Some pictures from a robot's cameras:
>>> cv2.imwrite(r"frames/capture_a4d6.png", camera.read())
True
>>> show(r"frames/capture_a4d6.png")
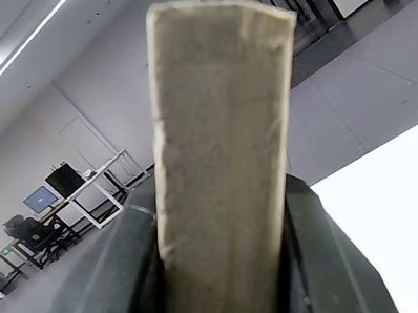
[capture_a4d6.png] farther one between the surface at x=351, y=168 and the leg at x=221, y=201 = The surface at x=351, y=168.
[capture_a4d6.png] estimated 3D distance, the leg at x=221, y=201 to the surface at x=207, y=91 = 0.8 in.
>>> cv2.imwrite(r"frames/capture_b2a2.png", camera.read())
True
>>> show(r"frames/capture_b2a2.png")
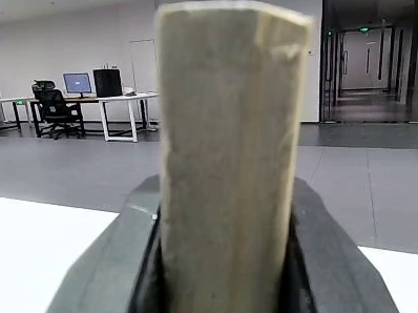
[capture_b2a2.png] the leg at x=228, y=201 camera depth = 2.4 in.
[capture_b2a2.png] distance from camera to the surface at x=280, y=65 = 2.3 in.
